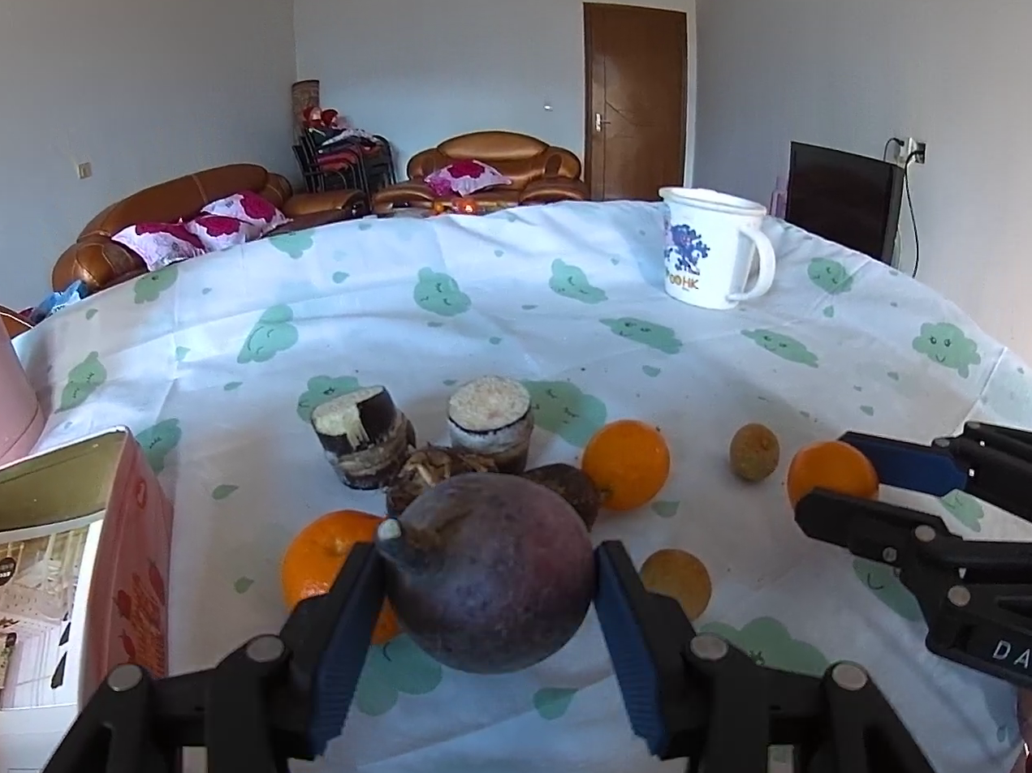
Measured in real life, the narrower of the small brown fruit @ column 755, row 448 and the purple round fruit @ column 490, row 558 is the small brown fruit.
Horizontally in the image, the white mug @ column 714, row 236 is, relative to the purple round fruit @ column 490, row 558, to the right.
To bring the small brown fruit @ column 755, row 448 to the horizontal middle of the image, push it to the left.
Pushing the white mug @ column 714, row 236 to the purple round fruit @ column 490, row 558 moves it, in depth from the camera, closer
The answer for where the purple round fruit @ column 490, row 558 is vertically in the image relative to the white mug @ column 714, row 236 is down.
